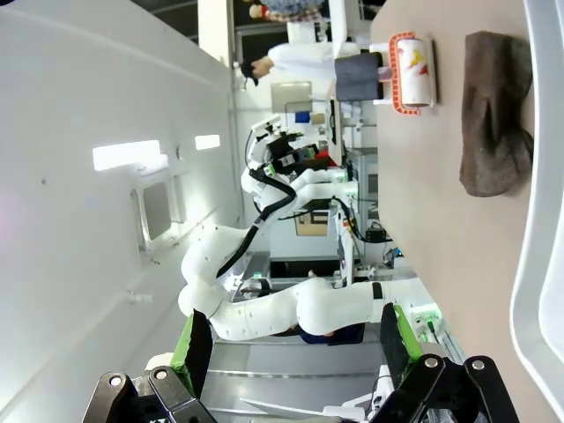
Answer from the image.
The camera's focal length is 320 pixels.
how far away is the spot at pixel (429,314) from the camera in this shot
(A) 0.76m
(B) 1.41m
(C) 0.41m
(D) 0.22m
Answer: (A)
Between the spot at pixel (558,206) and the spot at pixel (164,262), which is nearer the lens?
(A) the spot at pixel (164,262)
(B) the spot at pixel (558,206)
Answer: (B)
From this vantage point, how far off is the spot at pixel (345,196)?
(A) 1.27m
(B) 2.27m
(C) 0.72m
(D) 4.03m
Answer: (B)
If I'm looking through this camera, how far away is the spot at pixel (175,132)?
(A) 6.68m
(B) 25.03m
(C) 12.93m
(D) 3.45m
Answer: (D)
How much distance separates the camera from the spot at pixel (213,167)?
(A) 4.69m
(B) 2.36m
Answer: (A)
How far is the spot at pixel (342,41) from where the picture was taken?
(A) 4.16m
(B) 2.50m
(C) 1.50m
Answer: (C)
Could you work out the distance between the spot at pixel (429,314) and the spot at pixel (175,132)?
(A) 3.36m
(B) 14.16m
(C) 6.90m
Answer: (A)
